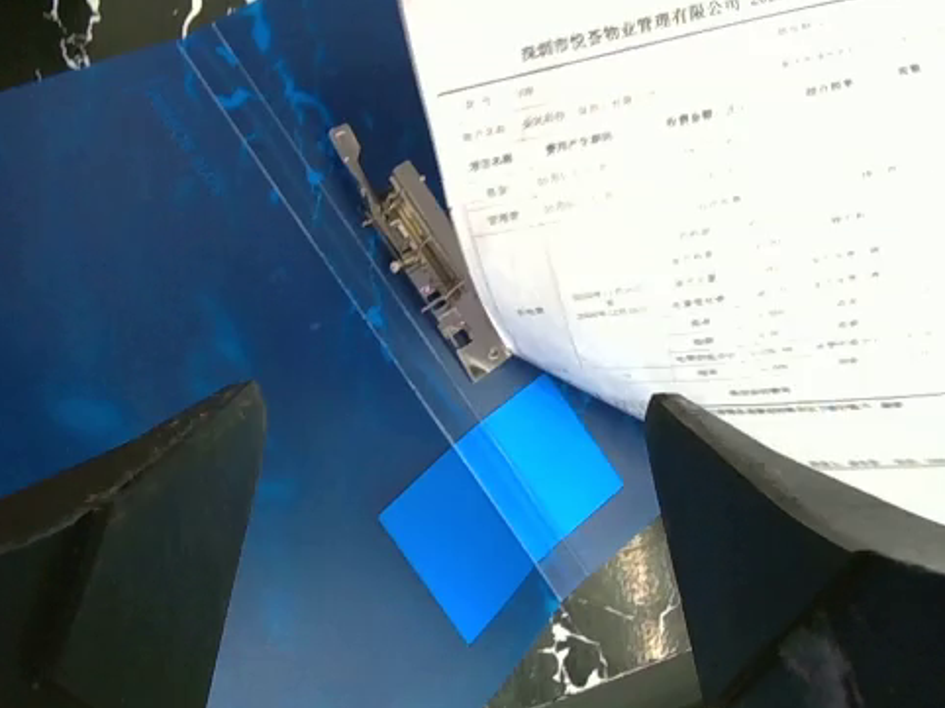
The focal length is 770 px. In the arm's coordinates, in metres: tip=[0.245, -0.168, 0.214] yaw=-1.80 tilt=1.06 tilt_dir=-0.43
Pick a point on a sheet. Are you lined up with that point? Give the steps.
Sheet: pixel (734, 189)
Where the gripper would land if it went straight down: (308, 425)
Error right in the image ≈ 0.126 m
Error up in the image ≈ 0.083 m
Image right, in the arm's axes = (cos(yaw), sin(yaw)) = (cos(-1.80), sin(-1.80)) = (-0.227, -0.974)
Image up, in the arm's axes = (-sin(yaw), cos(yaw)) = (0.974, -0.227)
Move = error right * image right + error up * image up = 0.126 * (-0.227, -0.974) + 0.083 * (0.974, -0.227) = (0.052, -0.142) m
Target = tip + move = (0.245, -0.168) + (0.052, -0.142) = (0.297, -0.310) m
Length of the move = sqrt(0.052^2 + (-0.142)^2) = 0.151 m
Lined up (within 0.02 m)? 0.151 >= 0.02, so no
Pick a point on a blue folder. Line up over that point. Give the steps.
Blue folder: pixel (106, 242)
Where the gripper would land if it went straight down: (308, 425)
Error right in the image ≈ -0.087 m
Error up in the image ≈ 0.074 m
Image right, in the arm's axes = (cos(yaw), sin(yaw)) = (cos(-1.80), sin(-1.80)) = (-0.227, -0.974)
Image up, in the arm's axes = (-sin(yaw), cos(yaw)) = (0.974, -0.227)
Move = error right * image right + error up * image up = -0.087 * (-0.227, -0.974) + 0.074 * (0.974, -0.227) = (0.092, 0.068) m
Target = tip + move = (0.245, -0.168) + (0.092, 0.068) = (0.337, -0.100) m
Length of the move = sqrt(0.092^2 + 0.068^2) = 0.114 m
Lined up before moving (within 0.02 m)? 0.114 >= 0.02, so no
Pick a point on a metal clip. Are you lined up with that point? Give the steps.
Metal clip: pixel (408, 216)
Where the gripper would land if it went straight down: (308, 425)
Error right in the image ≈ 0.039 m
Error up in the image ≈ 0.095 m
Image right, in the arm's axes = (cos(yaw), sin(yaw)) = (cos(-1.80), sin(-1.80)) = (-0.227, -0.974)
Image up, in the arm's axes = (-sin(yaw), cos(yaw)) = (0.974, -0.227)
Move = error right * image right + error up * image up = 0.039 * (-0.227, -0.974) + 0.095 * (0.974, -0.227) = (0.084, -0.060) m
Target = tip + move = (0.245, -0.168) + (0.084, -0.060) = (0.329, -0.228) m
Length of the move = sqrt(0.084^2 + (-0.060)^2) = 0.103 m
Lined up (within 0.02 m)? 0.103 >= 0.02, so no
